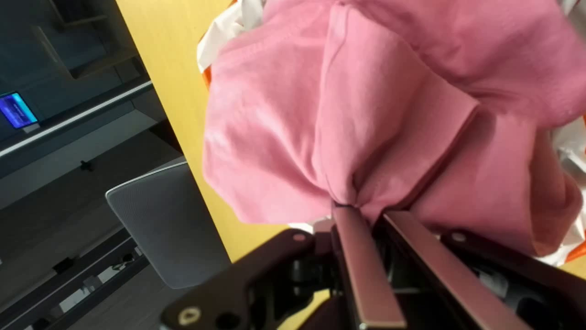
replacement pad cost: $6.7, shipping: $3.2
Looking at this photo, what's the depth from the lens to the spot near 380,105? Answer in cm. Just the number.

12.9

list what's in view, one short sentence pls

A pink cloth, some crumpled white material with orange edges, a yellow tabletop, a dark grey chair, a lit screen and the gripper.

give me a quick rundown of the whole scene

The gripper fingers are pinching a bunched pink cloth over a yellow tabletop, with crumpled white material and bits of orange showing around it. Off to the left is a darker area with a grey chair and a small lit blue-purple screen.

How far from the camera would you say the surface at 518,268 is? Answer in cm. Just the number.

10.4

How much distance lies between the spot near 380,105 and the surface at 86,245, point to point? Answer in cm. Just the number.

300.2

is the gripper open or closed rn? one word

Closed

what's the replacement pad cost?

$6.7

